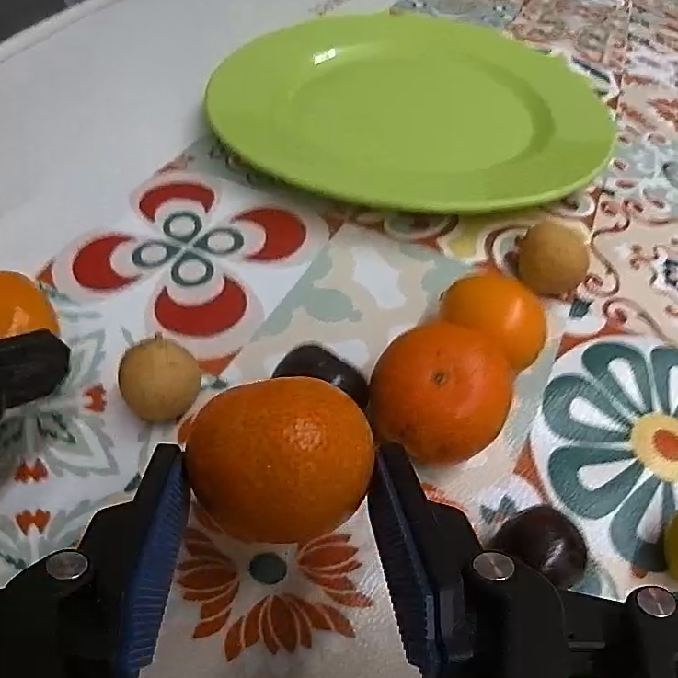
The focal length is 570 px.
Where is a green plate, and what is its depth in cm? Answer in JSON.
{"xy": [410, 113], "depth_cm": 28.7}
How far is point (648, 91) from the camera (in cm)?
32.4
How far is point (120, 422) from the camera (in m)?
0.178
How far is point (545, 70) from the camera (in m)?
0.298
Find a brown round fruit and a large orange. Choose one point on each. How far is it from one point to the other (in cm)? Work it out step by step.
Brown round fruit: pixel (155, 371), depth ~ 16.4 cm
Large orange: pixel (278, 458), depth ~ 10.1 cm
Offset in the image plane ~ 3.7 cm
Depth offset = 16.4 - 10.1 = 6.3 cm
Total distance = sqrt(offset in the image plane**2 + depth offset**2) = sqrt(3.7**2 + 6.3**2) = 7.3 cm
